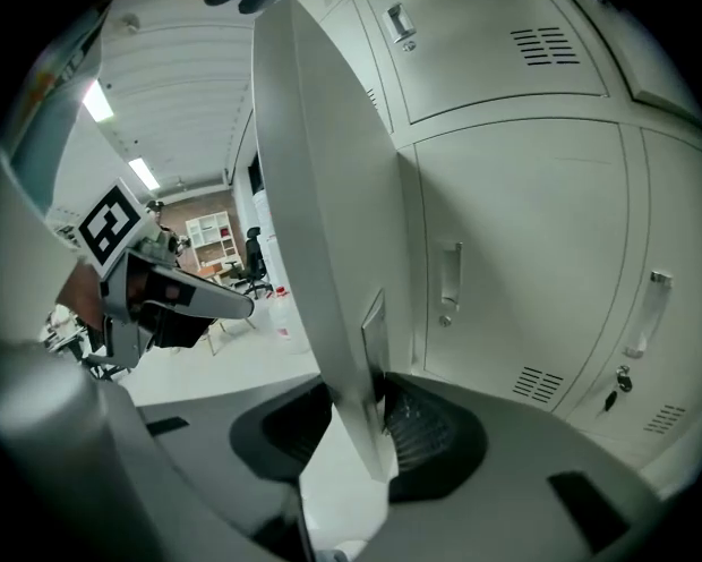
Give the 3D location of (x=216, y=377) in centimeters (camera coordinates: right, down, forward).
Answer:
(-116.5, 82.3, 113.1)

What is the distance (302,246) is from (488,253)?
0.226 meters

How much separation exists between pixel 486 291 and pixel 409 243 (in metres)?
0.138

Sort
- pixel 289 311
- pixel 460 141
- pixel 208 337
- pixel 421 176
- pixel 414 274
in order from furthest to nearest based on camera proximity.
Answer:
pixel 208 337 > pixel 289 311 > pixel 414 274 > pixel 421 176 > pixel 460 141

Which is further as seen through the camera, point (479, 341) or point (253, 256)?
point (253, 256)

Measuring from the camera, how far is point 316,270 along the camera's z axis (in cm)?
6.1

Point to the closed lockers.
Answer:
[523, 255]

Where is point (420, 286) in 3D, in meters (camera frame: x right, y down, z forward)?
(0.118, 0.008, 0.277)

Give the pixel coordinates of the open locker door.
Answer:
[319, 198]

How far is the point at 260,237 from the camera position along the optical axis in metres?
1.567

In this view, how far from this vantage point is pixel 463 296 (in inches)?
8.71

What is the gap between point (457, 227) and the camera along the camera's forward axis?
20.0 centimetres

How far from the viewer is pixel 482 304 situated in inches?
7.93

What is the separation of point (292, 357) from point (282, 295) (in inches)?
20.83

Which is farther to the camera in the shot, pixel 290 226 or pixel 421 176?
pixel 421 176

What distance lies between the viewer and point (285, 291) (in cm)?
120.8

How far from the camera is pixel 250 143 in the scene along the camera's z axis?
221.1cm

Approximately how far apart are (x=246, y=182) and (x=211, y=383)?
3706 mm

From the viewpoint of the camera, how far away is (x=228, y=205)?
3608 millimetres
